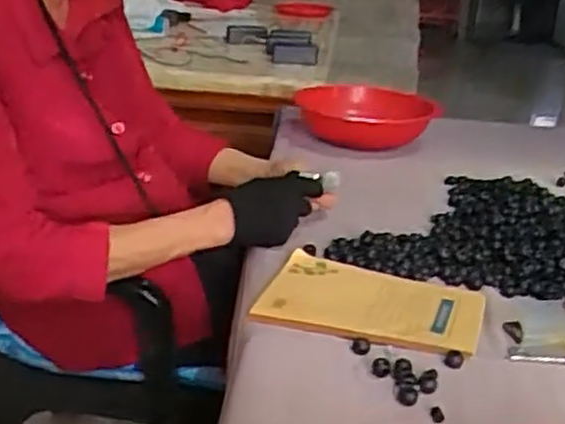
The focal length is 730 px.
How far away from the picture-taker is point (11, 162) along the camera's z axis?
29.98 inches

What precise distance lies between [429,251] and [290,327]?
25.7 cm

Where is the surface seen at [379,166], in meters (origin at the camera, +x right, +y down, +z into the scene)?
(0.158, -0.074, 1.192)

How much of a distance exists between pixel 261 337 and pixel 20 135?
36.2 cm

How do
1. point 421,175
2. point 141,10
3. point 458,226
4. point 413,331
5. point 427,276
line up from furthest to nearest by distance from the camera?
point 141,10, point 421,175, point 458,226, point 427,276, point 413,331

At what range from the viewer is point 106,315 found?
0.921m

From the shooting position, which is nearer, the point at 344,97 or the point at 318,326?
the point at 318,326

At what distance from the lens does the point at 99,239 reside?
78.9 centimetres

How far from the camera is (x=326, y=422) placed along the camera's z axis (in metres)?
0.585

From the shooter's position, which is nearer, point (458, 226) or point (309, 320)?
point (309, 320)

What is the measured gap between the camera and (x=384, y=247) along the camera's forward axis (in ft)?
2.828

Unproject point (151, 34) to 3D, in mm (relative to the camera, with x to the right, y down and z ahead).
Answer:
(-417, -566, 2326)

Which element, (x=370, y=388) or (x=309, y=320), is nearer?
(x=370, y=388)

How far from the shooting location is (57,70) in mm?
852

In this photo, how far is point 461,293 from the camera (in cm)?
77.0

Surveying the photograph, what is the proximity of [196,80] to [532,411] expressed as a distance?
5.112ft

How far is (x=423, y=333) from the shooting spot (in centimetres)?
67.8

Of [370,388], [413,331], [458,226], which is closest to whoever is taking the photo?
[370,388]

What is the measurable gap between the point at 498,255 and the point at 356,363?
11.62 inches

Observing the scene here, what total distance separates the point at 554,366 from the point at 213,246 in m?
0.378

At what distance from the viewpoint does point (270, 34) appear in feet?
7.693

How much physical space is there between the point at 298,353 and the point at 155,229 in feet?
0.785

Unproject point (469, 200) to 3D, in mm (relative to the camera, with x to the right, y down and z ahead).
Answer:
(263, -16, 1029)
